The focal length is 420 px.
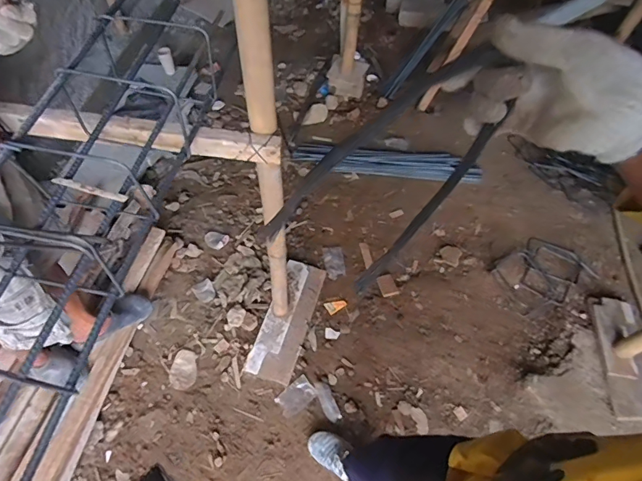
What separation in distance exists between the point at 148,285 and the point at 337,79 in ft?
5.692

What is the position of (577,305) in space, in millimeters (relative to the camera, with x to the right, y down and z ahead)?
(1091, 277, 1793)

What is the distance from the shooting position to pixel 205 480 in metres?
1.445

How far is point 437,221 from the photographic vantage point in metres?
2.040

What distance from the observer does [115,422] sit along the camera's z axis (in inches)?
60.60

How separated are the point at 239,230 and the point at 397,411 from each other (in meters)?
1.078

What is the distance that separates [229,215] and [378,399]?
1114 millimetres

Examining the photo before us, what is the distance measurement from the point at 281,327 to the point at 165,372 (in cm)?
48.0

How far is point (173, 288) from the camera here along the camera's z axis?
183.5cm

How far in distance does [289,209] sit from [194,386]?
3.066ft

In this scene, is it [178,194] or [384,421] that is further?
[178,194]

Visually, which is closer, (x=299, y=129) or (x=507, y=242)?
(x=507, y=242)

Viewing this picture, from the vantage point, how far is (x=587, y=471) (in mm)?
308

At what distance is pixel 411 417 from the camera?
1.569 m

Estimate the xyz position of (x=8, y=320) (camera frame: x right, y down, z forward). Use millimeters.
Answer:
(-707, 182, 955)

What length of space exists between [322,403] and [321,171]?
47.84 inches

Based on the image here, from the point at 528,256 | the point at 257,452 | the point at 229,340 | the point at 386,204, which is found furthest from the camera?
the point at 386,204

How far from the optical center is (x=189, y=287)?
6.023ft

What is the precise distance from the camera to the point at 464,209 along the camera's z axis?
2.072 meters

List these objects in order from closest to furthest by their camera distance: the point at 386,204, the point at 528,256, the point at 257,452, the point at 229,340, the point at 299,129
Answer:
the point at 257,452, the point at 229,340, the point at 528,256, the point at 386,204, the point at 299,129

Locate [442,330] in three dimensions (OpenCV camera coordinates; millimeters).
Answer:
(510, 376, 1765)

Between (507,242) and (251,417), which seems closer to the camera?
(251,417)

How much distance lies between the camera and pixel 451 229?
2035mm
